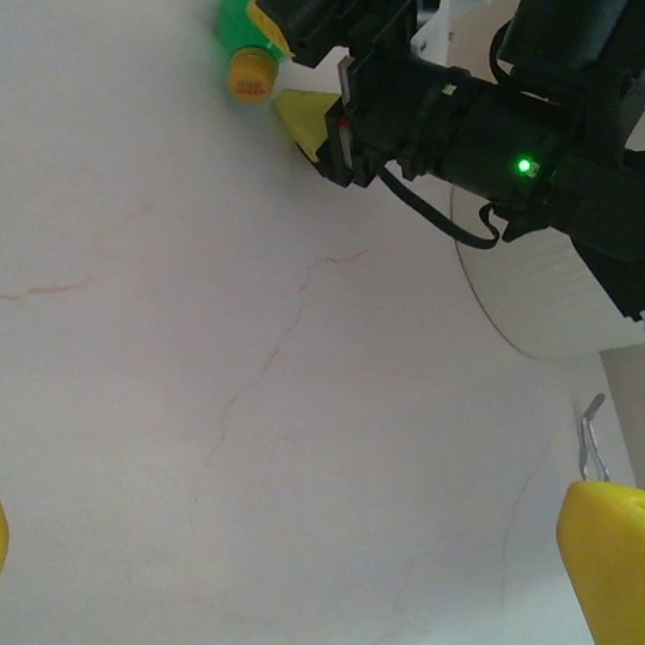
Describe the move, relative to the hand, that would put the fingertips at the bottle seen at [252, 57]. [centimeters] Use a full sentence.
Seen from the gripper's frame, the fingertips reach the bottle seen at [252, 57] by moving 1.6 cm to the left, 6.3 cm up and 32.3 cm forward.
